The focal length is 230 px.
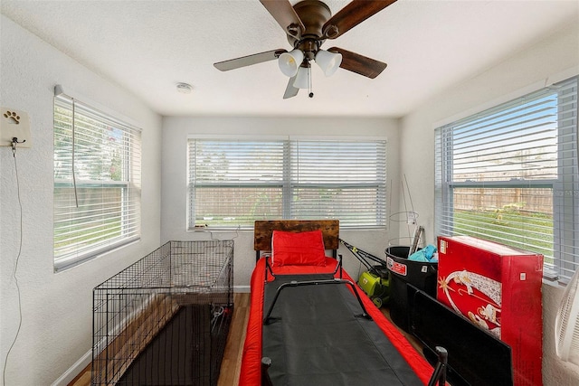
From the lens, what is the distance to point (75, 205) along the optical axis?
5.94 ft

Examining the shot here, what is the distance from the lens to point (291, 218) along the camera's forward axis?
3.16 meters

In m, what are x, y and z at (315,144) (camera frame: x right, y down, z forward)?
(0.36, -0.68, 3.16)

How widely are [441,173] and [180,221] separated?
3.23 meters

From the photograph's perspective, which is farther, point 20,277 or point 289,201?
point 289,201

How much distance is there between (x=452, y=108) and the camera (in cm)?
221

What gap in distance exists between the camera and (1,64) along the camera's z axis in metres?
1.30

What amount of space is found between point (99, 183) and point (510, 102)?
3.48 metres

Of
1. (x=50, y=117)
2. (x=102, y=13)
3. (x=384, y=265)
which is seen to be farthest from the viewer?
(x=384, y=265)

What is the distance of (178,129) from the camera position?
3.07m

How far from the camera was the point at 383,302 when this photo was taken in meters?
2.60

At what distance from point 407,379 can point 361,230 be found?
7.12ft

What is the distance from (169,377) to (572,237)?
2720 mm

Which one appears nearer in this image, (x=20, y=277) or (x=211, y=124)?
(x=20, y=277)

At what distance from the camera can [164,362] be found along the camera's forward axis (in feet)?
5.53

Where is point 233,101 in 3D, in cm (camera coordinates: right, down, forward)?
(-63, -103, 254)

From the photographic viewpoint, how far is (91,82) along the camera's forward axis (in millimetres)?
1900

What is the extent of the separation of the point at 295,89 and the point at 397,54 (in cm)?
80

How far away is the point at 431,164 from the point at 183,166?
309cm

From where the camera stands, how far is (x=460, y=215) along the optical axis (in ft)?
7.19

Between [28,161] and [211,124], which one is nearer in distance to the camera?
[28,161]

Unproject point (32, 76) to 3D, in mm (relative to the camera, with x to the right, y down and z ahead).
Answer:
(-1666, -755, 1460)

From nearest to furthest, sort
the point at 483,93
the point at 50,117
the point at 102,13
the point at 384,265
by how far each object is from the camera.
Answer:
the point at 102,13 → the point at 50,117 → the point at 483,93 → the point at 384,265
